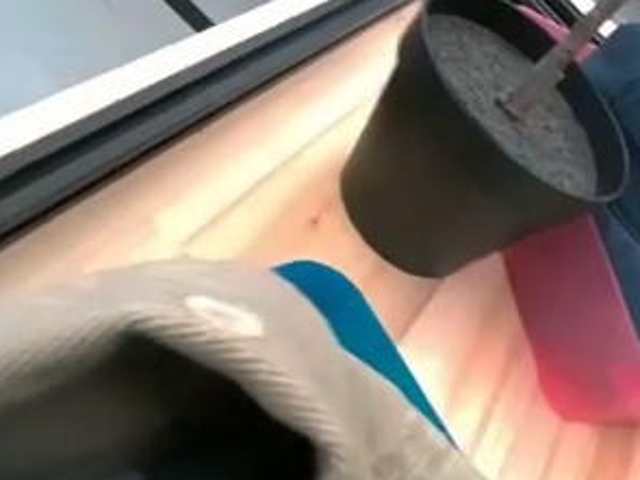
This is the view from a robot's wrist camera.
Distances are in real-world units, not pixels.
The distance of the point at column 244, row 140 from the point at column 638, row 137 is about 194 millimetres.
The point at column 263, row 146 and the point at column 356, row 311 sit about 142 millimetres from each other.
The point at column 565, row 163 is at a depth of 313 millimetres.
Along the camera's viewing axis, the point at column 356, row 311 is 230 millimetres out.
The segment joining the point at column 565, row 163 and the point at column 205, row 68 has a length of 167 millimetres.
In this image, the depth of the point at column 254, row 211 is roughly 322 millimetres.
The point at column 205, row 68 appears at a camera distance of 327 millimetres.
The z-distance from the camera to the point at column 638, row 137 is 337 millimetres.
